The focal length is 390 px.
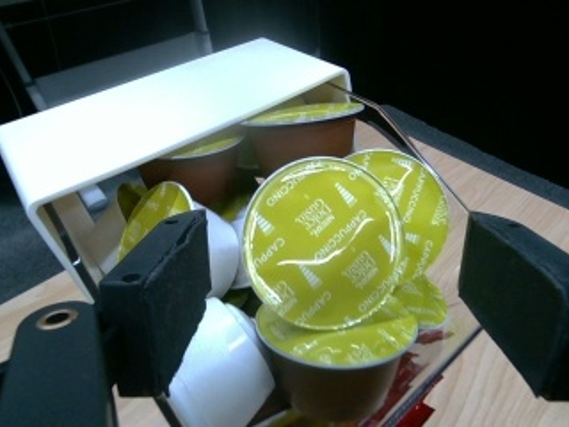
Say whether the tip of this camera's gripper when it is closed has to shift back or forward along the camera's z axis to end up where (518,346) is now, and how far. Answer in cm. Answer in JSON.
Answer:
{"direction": "back", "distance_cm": 3.6}

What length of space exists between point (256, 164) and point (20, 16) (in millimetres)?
1736

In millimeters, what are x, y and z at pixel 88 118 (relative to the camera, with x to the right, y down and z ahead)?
(-78, -38, 156)

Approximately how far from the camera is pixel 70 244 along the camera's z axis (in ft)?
0.38

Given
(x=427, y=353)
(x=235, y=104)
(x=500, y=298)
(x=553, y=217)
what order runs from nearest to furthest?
(x=500, y=298)
(x=427, y=353)
(x=235, y=104)
(x=553, y=217)

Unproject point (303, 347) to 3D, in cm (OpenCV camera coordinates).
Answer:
(0.5, 3.9, 11.2)

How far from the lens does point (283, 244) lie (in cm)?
11.7

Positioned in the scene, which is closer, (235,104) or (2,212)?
(235,104)

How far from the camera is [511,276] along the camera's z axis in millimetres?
79

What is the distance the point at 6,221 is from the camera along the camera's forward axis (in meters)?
1.48

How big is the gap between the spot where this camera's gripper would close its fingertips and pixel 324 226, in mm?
8

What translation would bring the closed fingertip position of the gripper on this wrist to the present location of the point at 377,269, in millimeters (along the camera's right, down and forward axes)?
(16, 10, 9)

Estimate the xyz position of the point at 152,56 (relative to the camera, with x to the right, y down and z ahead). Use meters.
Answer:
(-0.592, -0.705, 1.742)

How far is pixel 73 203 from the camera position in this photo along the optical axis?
5.56 inches

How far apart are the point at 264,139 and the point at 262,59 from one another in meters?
0.06

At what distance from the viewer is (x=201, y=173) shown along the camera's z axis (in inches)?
6.08

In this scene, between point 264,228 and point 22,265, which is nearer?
point 264,228

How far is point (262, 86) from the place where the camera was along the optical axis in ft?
0.55

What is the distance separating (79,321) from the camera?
62 millimetres

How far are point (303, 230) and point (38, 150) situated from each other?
101 millimetres

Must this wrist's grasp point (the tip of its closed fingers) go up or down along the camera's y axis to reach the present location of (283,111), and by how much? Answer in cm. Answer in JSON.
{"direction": "up", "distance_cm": 5.0}

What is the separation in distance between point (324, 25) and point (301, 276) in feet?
6.12

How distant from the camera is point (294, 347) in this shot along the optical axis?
113 mm

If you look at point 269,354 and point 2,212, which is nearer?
point 269,354

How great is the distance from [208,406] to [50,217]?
3.04 inches

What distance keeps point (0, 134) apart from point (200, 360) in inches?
4.65

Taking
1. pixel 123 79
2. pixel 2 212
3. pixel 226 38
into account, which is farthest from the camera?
pixel 226 38
